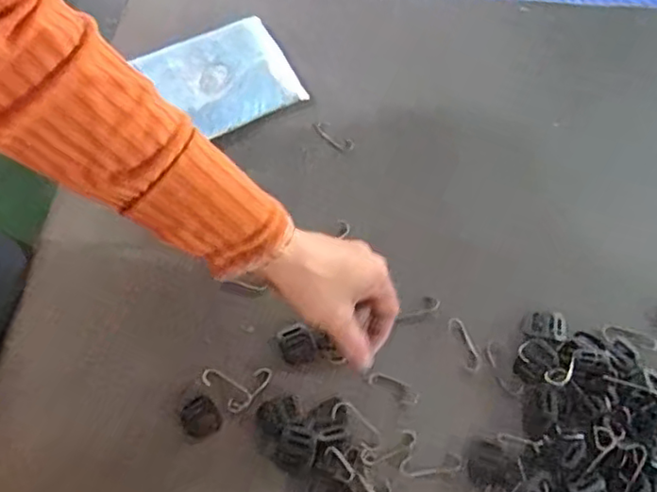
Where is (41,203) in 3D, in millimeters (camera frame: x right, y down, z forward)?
(-454, -68, 1016)

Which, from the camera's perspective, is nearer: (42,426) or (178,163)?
(178,163)

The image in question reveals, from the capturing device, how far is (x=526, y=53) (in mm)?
670

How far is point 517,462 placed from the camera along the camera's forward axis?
450 millimetres

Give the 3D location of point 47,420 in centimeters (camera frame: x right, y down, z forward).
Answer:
(-20.4, 12.8, 46.8)

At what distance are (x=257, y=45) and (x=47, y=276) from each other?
286mm

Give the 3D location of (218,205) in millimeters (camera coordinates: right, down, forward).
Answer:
(-62, -23, 361)

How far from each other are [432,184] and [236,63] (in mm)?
230

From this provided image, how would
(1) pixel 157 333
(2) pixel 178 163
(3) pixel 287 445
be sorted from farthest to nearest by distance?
(1) pixel 157 333, (3) pixel 287 445, (2) pixel 178 163

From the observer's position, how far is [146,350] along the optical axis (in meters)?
0.498

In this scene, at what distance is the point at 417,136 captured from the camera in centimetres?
61.8

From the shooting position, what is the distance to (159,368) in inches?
19.36

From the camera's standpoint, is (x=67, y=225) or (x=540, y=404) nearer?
(x=540, y=404)

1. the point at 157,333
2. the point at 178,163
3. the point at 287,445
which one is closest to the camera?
the point at 178,163

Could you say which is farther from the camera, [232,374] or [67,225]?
[67,225]

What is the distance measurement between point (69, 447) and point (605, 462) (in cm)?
38.1

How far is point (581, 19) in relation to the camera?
0.660 m

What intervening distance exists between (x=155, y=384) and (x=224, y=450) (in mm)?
76

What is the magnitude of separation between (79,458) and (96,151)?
0.239 m

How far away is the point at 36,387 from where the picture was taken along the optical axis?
0.480 m

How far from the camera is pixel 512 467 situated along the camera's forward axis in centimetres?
44.8

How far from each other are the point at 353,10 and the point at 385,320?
399 millimetres

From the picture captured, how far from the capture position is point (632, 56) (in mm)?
663
